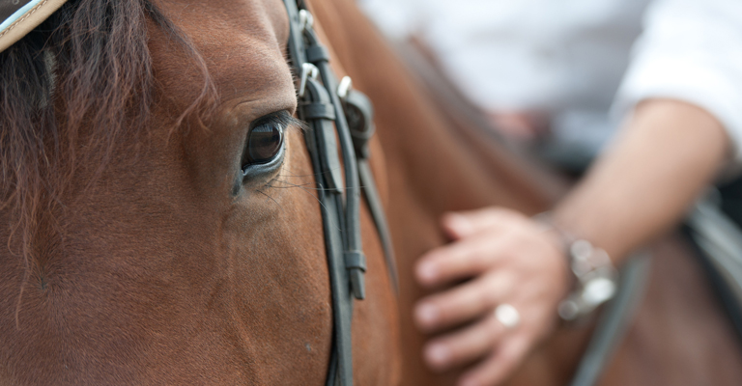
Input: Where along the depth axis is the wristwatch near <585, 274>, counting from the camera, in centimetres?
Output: 42.9 centimetres or so.
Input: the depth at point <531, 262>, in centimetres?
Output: Roughly 41.2 centimetres.
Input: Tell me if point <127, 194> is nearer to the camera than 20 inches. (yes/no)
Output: Yes
